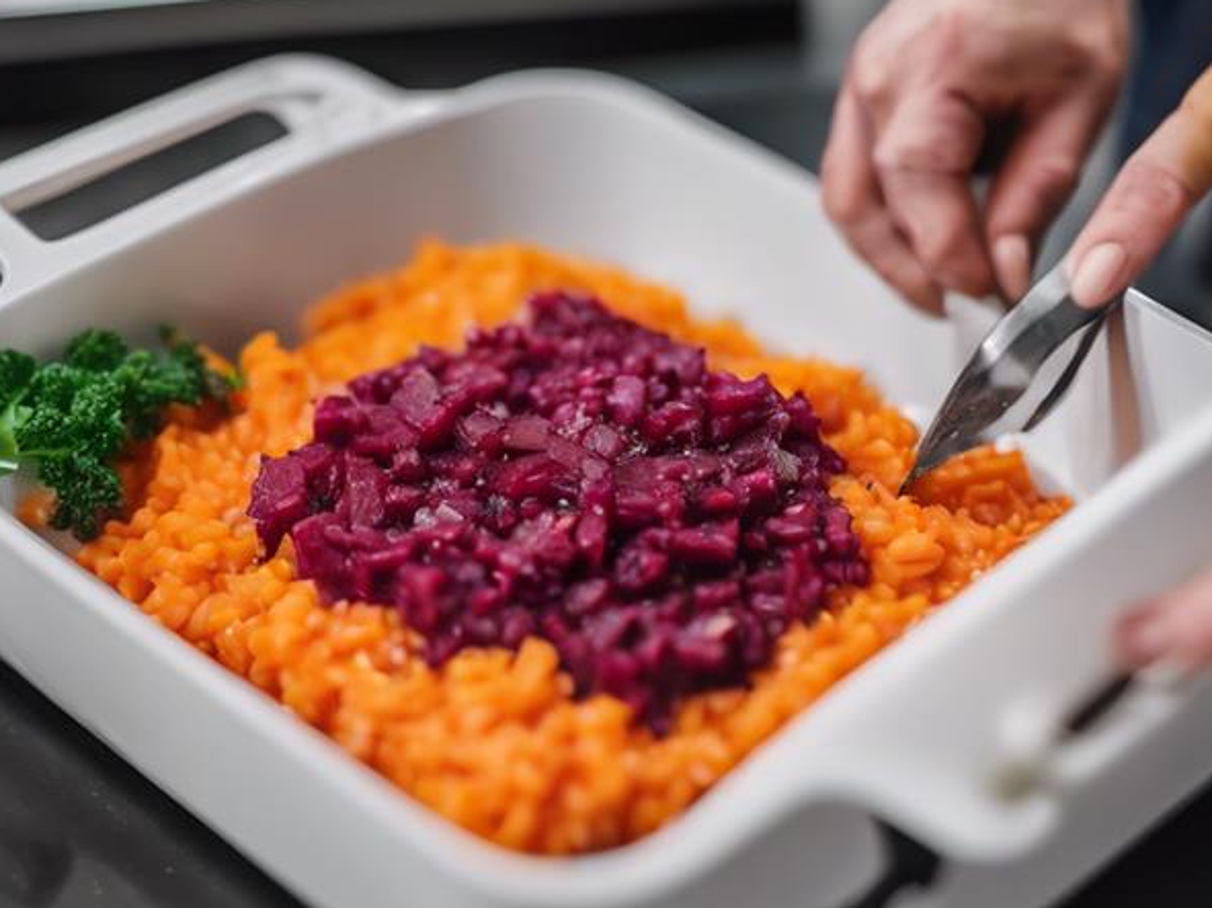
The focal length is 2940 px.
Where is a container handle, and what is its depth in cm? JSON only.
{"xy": [152, 132], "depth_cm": 66.5}
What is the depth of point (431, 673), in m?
0.544
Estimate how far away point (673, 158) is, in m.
0.696
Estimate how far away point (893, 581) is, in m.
0.573
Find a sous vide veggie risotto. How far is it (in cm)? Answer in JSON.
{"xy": [511, 531], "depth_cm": 57.1}
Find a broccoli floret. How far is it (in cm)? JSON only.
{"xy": [78, 415], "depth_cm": 59.9}
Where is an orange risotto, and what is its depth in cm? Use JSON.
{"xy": [526, 695], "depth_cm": 52.7}
